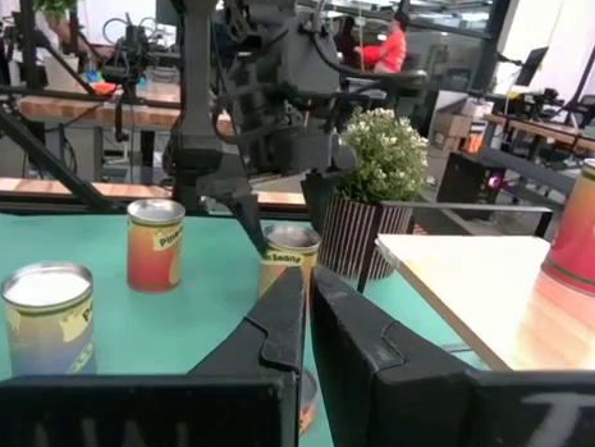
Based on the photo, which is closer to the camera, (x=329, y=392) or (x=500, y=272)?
(x=329, y=392)

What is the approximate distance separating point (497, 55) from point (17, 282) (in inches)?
210.10

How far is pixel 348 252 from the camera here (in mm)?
604

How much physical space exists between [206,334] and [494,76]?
5.46m

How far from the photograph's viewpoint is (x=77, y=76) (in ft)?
5.44

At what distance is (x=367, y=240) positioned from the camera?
1.906 feet

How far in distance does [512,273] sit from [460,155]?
12.130 ft

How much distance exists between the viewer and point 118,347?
40.6 centimetres

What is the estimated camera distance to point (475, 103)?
484.4cm

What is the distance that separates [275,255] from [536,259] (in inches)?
10.11

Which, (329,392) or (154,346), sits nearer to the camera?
(329,392)

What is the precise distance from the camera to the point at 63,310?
0.31 m

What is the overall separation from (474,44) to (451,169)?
7.145ft

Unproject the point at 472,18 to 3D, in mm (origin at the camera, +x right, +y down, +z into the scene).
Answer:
(2084, -2442, 5028)

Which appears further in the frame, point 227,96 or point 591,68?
point 591,68

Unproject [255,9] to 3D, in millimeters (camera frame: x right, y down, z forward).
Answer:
(-42, -211, 406)

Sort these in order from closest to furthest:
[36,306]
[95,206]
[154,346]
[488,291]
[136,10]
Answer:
[36,306]
[488,291]
[154,346]
[95,206]
[136,10]

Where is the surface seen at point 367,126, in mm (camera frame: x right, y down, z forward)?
(94, -131, 567)

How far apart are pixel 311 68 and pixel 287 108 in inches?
1.94

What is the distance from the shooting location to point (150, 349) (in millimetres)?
411

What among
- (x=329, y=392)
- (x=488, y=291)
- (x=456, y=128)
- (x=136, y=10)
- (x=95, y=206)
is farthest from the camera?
(x=456, y=128)

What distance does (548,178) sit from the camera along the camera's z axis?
131.89 inches

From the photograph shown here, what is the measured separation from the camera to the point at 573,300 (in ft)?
1.11
